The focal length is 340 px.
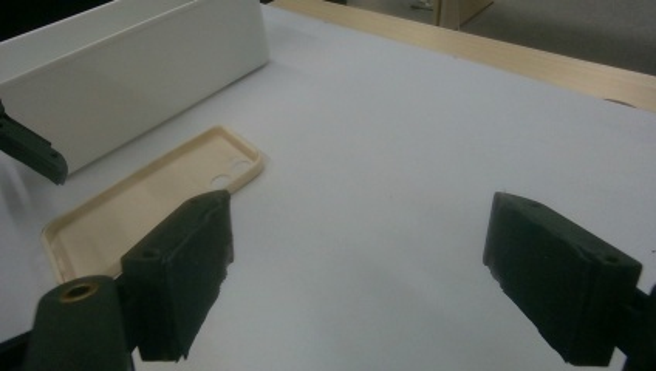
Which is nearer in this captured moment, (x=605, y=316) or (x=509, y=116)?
(x=605, y=316)

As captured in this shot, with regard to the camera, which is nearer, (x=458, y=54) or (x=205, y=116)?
(x=205, y=116)

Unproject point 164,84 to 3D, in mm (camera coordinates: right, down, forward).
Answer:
(-158, -98, 325)

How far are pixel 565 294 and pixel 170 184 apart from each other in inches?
11.13

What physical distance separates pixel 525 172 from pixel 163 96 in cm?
32.8

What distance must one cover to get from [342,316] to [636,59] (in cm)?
191.5

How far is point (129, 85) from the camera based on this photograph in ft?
0.996

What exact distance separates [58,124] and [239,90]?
0.166m

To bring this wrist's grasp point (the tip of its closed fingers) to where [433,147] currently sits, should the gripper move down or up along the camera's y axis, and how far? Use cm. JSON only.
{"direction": "up", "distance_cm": 3.7}

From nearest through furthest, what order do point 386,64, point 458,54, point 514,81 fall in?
point 514,81 → point 386,64 → point 458,54

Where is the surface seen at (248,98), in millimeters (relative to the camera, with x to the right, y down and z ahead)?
(-84, -93, 359)

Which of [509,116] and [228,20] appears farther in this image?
[228,20]

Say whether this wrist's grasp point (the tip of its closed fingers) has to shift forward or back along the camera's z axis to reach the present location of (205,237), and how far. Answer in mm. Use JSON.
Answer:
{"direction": "back", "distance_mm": 34}

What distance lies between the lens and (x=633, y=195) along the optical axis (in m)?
0.218

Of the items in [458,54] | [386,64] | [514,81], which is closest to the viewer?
[514,81]

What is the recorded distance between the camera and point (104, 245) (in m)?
0.250

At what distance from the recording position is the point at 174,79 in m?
0.329

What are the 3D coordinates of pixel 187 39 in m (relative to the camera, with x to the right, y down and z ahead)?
(-0.134, -0.141, 0.322)

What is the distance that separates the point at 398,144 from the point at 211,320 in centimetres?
19.2

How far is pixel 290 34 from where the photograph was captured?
45.0cm

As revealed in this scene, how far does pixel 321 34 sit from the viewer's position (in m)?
0.439

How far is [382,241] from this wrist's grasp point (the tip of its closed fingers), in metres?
0.118

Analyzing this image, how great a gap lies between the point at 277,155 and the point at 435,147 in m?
0.133

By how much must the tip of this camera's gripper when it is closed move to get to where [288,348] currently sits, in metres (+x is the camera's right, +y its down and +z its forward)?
(-0.030, 0.084, 0.073)

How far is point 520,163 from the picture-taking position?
0.251m

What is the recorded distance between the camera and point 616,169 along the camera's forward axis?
0.233 meters

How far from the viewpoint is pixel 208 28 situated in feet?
1.082
